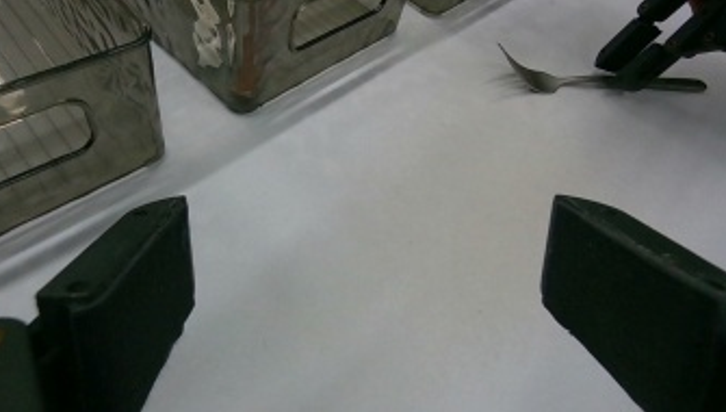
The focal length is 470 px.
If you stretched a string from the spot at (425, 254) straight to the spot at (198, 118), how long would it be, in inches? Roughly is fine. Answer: Just about 6 in.
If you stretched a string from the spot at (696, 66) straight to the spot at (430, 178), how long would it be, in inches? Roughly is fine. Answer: Just about 12 in.
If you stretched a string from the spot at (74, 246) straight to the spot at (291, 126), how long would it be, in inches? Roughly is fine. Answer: Just about 5 in.
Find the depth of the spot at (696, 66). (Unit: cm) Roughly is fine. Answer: Estimated at 41 cm.
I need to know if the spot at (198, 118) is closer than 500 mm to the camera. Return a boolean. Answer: True
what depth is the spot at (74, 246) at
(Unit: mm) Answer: It's about 204 mm away.
